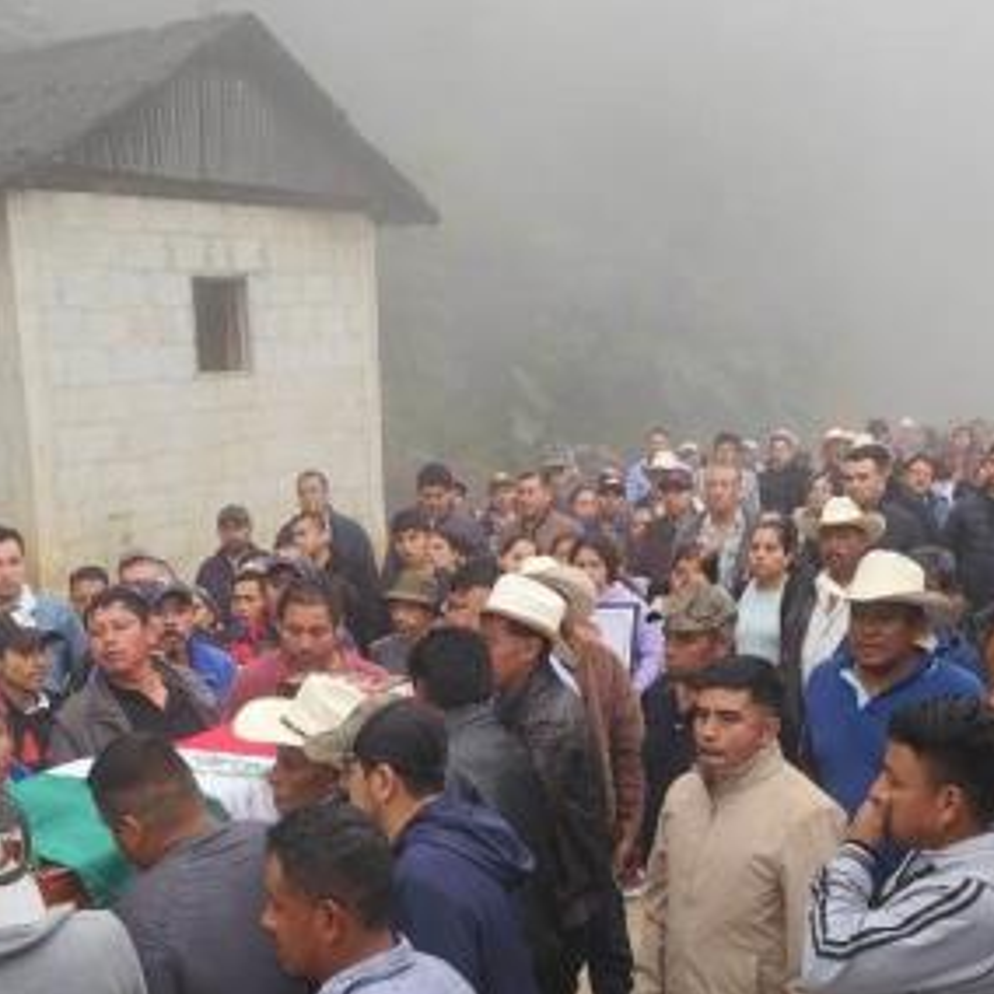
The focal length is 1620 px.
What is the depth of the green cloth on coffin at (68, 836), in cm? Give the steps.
Edges: (40, 771), (101, 905)
Real span ≈ 35.9 cm
Span in the image = √((101 - 40)² + (905 - 771)²) = 147 px
Distance from the camera = focal length · real span / span in the image = 1620 · 35.9 / 147 = 395.6 cm
